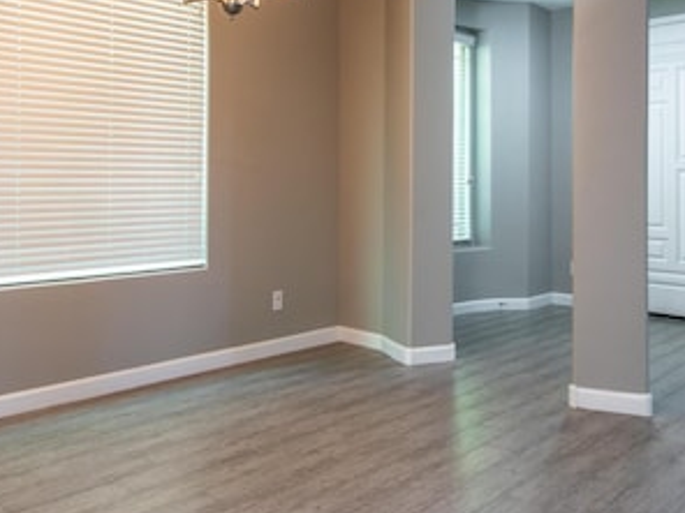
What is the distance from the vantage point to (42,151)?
3434 mm

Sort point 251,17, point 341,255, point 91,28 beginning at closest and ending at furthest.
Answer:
point 91,28 < point 251,17 < point 341,255

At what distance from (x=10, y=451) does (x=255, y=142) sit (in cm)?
228

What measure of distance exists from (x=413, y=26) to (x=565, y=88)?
2703 millimetres

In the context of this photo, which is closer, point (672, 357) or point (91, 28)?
point (91, 28)

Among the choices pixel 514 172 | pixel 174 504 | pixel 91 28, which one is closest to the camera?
pixel 174 504

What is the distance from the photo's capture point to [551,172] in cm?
665

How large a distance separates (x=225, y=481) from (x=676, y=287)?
4630 millimetres

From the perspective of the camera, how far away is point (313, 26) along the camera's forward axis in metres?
4.69

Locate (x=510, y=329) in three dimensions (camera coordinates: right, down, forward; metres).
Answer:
(1.27, 0.53, 5.66)

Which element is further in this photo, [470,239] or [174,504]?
[470,239]

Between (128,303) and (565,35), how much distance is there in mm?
4674

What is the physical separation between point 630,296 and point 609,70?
1.14m

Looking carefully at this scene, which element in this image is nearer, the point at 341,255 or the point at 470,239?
the point at 341,255

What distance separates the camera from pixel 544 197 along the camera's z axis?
21.7 feet

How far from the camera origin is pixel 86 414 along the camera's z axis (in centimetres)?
348

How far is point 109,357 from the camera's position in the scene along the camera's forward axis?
3818mm

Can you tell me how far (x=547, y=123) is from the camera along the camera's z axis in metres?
6.56

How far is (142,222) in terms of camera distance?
12.9 ft

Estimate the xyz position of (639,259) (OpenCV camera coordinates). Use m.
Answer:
(1.45, -0.01, 3.64)

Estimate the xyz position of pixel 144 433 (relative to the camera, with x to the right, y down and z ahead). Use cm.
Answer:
(-92, 80, 328)

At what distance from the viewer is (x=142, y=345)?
3967 mm

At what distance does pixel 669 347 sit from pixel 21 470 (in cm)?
423
